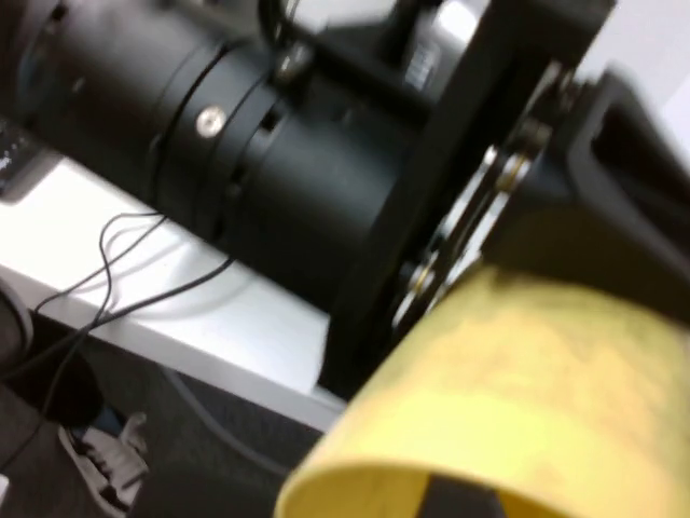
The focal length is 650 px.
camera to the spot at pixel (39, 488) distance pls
106.9 cm

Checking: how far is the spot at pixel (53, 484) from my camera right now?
107.6 cm

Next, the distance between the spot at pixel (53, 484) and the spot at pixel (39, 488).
2.2 cm

